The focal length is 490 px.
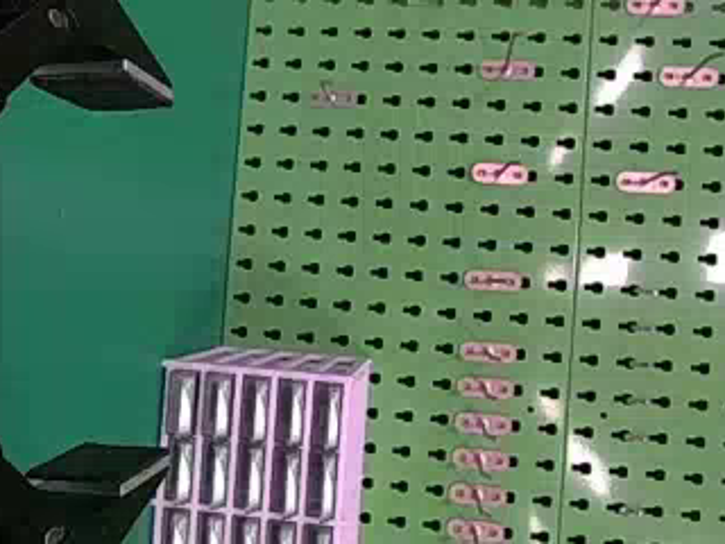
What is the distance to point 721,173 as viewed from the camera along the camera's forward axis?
2.071 ft

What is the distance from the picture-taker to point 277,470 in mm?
563

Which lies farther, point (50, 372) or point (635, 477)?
point (635, 477)

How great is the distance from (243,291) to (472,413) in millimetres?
374

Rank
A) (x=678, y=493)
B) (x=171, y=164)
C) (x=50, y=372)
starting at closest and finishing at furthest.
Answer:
(x=50, y=372) → (x=171, y=164) → (x=678, y=493)

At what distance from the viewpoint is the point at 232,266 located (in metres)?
0.735

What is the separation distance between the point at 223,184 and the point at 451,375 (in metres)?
0.418

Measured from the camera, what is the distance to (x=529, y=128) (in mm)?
675

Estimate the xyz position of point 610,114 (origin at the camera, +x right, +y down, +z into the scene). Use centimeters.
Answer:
(35.8, -22.7, 67.9)

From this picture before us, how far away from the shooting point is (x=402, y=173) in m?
0.702

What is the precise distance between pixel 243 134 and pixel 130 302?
330 mm

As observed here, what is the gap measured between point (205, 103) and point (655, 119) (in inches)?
23.82

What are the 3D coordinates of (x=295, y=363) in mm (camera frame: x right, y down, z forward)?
(-88, 123, 661)

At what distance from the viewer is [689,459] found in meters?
0.627

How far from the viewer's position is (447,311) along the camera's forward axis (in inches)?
28.11

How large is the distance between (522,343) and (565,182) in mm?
241

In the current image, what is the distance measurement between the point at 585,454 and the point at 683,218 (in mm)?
352

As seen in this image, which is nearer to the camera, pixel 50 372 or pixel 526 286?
pixel 50 372

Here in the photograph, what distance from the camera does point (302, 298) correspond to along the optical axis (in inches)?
28.29

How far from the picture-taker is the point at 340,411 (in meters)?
0.549

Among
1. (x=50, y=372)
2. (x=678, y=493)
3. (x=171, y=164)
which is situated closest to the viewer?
(x=50, y=372)

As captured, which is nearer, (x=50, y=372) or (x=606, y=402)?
(x=50, y=372)

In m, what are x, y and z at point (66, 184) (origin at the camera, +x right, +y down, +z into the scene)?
(-0.243, -0.072, 0.421)
